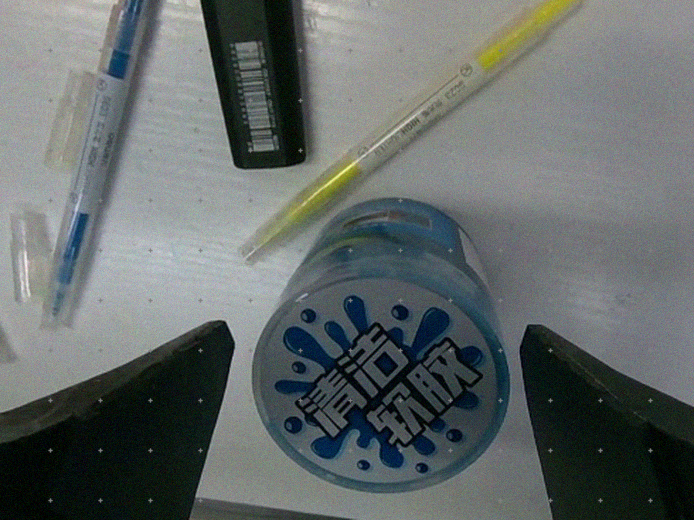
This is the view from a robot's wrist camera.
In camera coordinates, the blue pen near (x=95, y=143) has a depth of 0.194 m.
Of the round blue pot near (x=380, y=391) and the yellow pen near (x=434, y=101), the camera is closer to the round blue pot.
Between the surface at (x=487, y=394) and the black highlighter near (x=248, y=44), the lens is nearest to the surface at (x=487, y=394).
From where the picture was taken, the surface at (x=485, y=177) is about 0.182 m away.
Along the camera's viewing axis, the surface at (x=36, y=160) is 0.201 m out.
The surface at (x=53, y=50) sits 0.187 m from the camera.
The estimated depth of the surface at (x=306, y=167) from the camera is 0.189 m.
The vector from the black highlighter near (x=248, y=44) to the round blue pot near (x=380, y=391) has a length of 0.106 m.
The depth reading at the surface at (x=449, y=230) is 0.171 m.
